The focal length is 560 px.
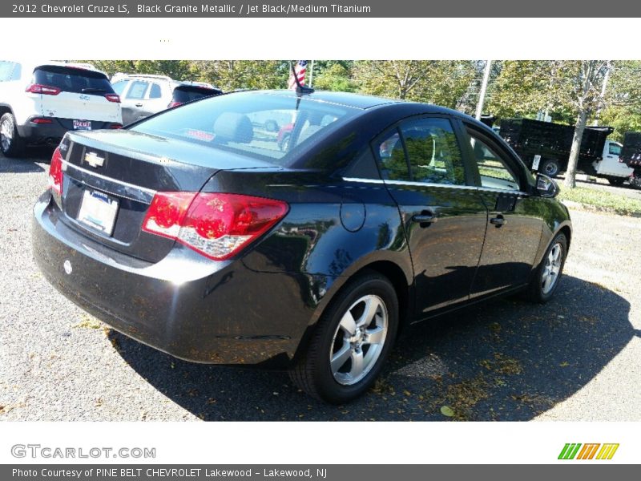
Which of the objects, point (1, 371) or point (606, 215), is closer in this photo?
point (1, 371)

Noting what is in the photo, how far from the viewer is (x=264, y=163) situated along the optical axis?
2.72 m

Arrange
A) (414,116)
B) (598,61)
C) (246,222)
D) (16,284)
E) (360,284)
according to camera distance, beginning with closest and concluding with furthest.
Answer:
(246,222)
(360,284)
(414,116)
(16,284)
(598,61)

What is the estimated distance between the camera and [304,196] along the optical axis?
2.66 metres

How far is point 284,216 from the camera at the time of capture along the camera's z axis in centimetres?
255

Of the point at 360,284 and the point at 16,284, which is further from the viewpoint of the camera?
the point at 16,284

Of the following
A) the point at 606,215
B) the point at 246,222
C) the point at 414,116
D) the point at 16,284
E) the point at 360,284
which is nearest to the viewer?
the point at 246,222

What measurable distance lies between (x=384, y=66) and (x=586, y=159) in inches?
385

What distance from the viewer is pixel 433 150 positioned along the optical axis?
11.9 ft

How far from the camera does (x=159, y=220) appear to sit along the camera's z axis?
98.0 inches

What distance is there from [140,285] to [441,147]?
2179 millimetres

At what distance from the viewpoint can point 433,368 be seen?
3.75 metres

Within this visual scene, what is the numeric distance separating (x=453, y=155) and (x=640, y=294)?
377 centimetres

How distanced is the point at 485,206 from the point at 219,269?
2252mm

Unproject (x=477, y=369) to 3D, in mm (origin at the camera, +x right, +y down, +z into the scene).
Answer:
(1078, 881, 3854)

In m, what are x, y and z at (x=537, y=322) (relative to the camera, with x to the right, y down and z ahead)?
(1.90, 0.72, 4.92)

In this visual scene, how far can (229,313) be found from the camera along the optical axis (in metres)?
2.47

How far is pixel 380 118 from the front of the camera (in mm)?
3260

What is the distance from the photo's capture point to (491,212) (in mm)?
4020

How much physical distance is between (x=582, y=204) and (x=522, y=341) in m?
9.46

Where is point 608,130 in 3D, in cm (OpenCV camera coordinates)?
(1161, -444, 2269)

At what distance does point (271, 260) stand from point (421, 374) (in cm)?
162

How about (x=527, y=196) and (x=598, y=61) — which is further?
(x=598, y=61)
